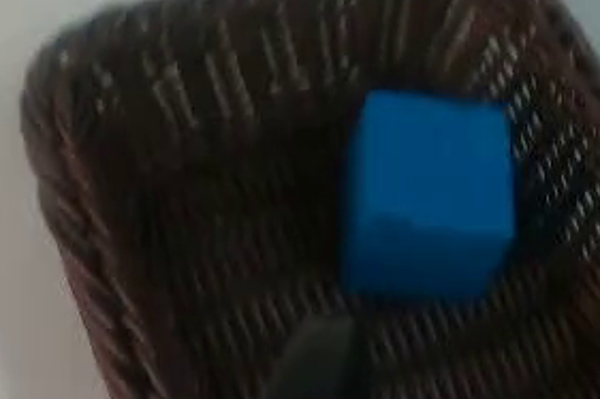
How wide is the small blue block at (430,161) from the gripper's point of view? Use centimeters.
about 5.4 cm

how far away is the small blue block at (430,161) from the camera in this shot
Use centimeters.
about 42.6 cm

